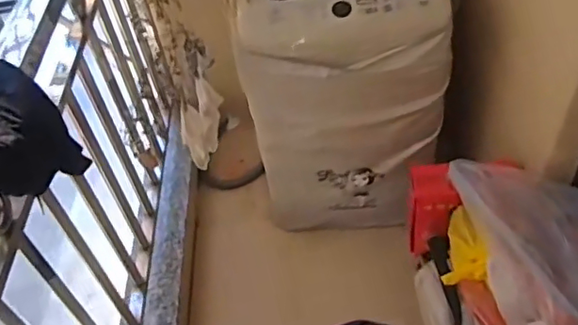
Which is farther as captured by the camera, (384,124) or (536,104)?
(384,124)

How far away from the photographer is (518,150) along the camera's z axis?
1.444 metres

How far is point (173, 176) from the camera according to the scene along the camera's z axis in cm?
190.9

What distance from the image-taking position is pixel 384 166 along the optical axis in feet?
5.431

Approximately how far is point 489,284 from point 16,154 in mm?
948

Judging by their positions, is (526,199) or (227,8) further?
(227,8)

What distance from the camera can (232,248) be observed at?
1922 mm

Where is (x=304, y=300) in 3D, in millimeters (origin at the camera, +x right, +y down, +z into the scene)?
(48, 441, 1752)

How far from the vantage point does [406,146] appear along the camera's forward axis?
159.4 cm

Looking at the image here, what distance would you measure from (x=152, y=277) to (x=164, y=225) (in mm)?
188

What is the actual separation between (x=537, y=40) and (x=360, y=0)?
1.374ft

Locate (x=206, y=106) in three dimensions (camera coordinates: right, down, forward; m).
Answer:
(-0.205, -0.138, 1.358)

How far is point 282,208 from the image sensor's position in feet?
6.112

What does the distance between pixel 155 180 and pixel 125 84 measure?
34.2cm

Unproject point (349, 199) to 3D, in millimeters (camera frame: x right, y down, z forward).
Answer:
(192, 117, 1765)

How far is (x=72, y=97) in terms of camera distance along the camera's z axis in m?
1.215

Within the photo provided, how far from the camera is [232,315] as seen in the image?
1767 mm

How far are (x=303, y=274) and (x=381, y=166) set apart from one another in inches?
17.63

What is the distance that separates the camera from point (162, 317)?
62.47 inches

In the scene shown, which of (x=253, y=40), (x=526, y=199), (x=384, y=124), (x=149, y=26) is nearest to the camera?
(x=526, y=199)

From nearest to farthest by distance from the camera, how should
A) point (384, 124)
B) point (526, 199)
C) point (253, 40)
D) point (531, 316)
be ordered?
point (531, 316) → point (526, 199) → point (253, 40) → point (384, 124)

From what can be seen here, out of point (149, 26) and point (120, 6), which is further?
point (149, 26)

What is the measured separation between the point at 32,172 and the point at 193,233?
3.668ft
